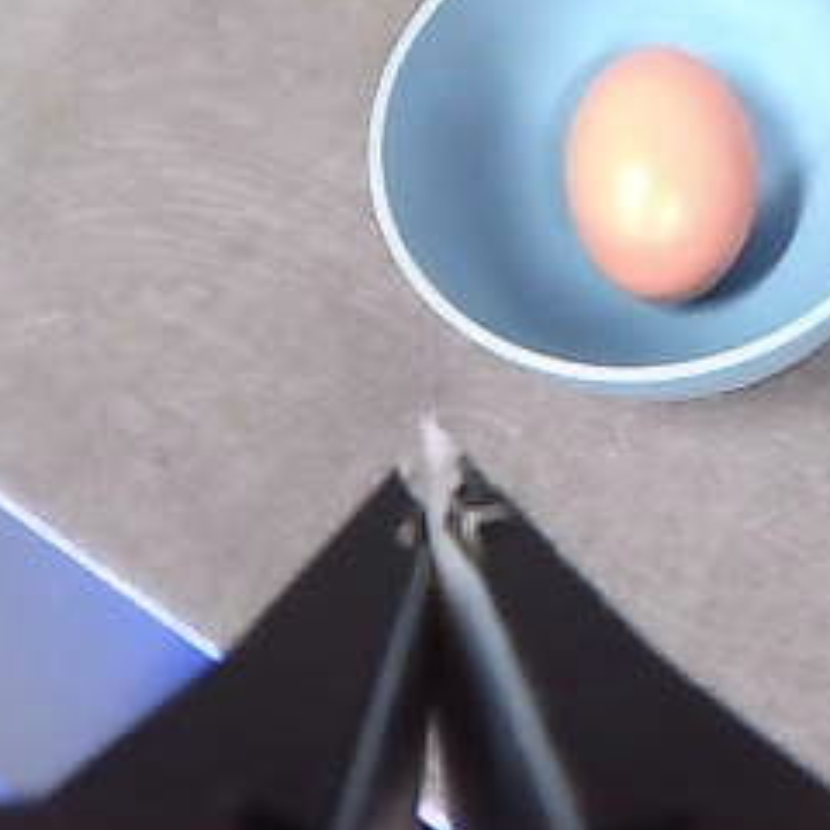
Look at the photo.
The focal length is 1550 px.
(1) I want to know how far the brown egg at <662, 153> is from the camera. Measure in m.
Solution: 0.339 meters
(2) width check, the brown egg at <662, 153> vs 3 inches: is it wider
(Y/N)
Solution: N
